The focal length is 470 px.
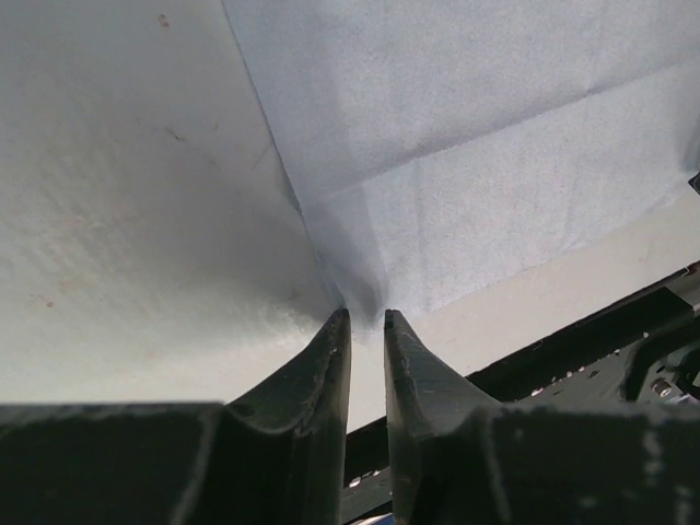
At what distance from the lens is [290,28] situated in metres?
0.094

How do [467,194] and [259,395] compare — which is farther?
[467,194]

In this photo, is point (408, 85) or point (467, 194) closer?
point (408, 85)

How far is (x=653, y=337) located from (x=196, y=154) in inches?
9.83

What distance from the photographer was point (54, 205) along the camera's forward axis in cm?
10.0

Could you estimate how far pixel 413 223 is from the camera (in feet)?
0.450

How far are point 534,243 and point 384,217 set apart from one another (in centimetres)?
6.4

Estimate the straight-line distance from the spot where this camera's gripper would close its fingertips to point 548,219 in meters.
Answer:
0.071

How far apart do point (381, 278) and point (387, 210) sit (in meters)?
0.025

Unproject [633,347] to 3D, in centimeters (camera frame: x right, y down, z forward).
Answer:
(15.2, 4.5, 24.2)

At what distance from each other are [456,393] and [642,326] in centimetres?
21.1

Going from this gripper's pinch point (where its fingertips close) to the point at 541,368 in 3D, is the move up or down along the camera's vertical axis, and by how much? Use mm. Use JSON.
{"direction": "down", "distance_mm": 35}

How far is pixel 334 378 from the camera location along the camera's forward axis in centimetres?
9.2

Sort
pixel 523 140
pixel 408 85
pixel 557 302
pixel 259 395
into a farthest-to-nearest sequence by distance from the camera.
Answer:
pixel 557 302, pixel 523 140, pixel 408 85, pixel 259 395

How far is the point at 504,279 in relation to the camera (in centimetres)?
16.9

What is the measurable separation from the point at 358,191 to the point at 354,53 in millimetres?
35

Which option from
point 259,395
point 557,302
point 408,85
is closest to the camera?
point 259,395

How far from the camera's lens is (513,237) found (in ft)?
0.516

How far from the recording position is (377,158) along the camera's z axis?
0.119m

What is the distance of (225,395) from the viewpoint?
155 mm

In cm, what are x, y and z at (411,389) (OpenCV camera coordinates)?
(1.1, 2.3, 8.3)

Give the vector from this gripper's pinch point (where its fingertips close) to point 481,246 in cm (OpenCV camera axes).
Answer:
(3.9, -2.4, 0.5)

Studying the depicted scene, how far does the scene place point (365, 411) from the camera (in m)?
0.190

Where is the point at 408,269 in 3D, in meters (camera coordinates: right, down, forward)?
(0.019, 0.002, 0.148)

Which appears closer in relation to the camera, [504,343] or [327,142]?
[327,142]

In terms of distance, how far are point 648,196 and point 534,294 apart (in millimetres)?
55

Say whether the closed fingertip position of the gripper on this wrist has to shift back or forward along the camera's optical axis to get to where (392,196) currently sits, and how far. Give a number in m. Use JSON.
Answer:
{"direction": "back", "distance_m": 0.021}
